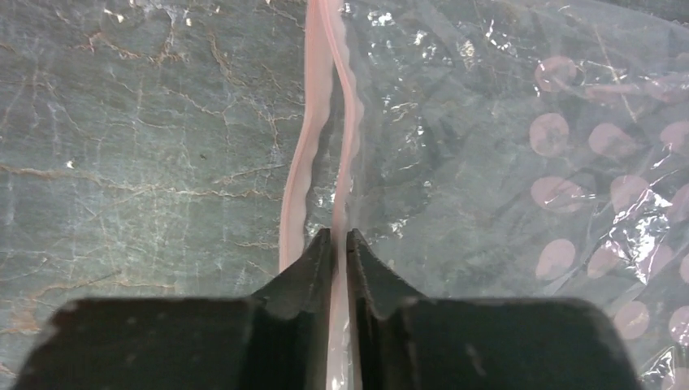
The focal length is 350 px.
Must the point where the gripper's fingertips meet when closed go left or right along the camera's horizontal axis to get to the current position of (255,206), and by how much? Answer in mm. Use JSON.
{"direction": "left", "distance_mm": 44}

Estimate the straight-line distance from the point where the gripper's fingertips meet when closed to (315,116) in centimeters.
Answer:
7.2

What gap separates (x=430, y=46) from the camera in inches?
7.81

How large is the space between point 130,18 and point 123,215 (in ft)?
0.317

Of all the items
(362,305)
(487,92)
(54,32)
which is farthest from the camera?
(487,92)

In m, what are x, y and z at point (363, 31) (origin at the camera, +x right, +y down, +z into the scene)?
(0.011, -0.090, 0.191)

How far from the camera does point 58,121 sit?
165 millimetres

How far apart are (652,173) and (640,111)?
42 mm

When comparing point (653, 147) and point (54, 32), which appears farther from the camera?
point (653, 147)

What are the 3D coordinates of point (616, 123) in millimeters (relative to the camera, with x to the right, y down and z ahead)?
(176, -47, 224)

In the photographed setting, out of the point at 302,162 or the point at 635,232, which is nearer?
the point at 302,162

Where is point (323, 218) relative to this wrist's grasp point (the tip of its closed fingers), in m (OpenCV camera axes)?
(-0.009, -0.005, 0.039)

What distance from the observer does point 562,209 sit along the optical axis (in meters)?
0.218

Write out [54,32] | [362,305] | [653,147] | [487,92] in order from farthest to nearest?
1. [653,147]
2. [487,92]
3. [54,32]
4. [362,305]

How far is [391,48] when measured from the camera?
0.637 ft

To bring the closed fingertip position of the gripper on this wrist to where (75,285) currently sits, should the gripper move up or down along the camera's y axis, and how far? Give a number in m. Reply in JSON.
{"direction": "down", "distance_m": 0.026}

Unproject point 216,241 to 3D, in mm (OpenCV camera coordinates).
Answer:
(-65, 23, 180)

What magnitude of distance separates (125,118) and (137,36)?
0.041m

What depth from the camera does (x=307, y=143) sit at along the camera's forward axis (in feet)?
0.614

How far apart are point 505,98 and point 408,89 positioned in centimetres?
6.2

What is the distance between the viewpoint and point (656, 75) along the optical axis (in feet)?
0.751

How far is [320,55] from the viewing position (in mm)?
188

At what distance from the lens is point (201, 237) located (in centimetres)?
17.8

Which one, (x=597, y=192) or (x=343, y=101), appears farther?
(x=597, y=192)

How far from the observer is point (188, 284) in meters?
0.177

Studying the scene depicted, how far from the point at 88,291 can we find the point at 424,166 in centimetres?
18.3
